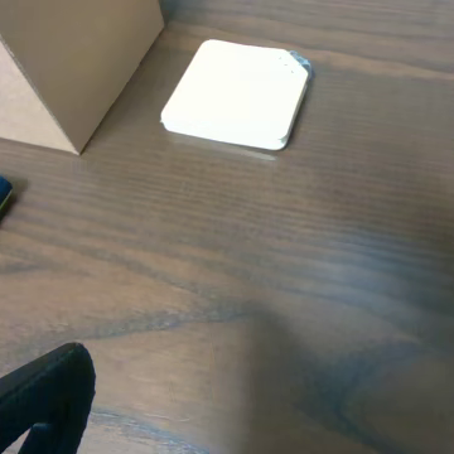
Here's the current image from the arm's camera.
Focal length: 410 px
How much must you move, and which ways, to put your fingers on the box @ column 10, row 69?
left: 133 mm, then up: 58 mm, then forward: 135 mm
